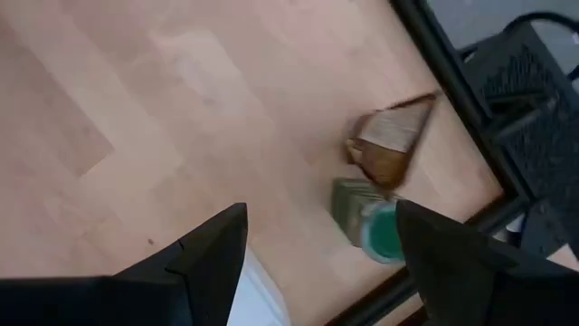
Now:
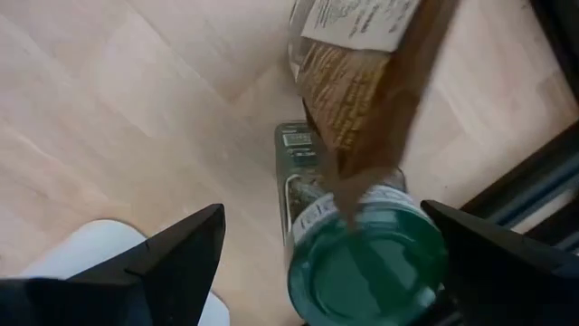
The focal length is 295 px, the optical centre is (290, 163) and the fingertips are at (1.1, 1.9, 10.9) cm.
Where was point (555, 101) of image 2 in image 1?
[487, 182]
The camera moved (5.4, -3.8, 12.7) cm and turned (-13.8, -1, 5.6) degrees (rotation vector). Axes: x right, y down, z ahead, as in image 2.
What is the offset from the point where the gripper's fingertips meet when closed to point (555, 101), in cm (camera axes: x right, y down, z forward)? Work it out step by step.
Same point in image 1: (487, 182)
Lens distortion: small
With the camera's turn undone = (487, 182) rotated by (13.8, 1, -5.6) degrees = (496, 90)
Shift in x = 496 − 555 = -59 px
Pixels from centre = 496 − 290 = 206 px
Depth = (focal length × move right − pixels from centre × move ahead) ÷ shift = (295 × 5.4 − 206 × 12.7) ÷ (-59) = (1593 − 2616.2) ÷ (-59) = -1023.2 ÷ (-59) = 17.3 cm
Right of the camera ≈ 15.7 cm
Down from the camera ≈ -3.7 cm
Offset = (right, down, depth) − fingertips = (15.7, -3.7, 17.3) − (1.1, 1.9, 10.9) = (14.6, -5.6, 6.4) cm
Between the fingers? no
